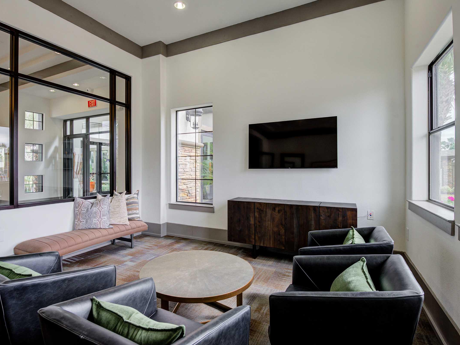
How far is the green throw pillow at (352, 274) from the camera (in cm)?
148.3
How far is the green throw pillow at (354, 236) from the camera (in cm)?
216.8
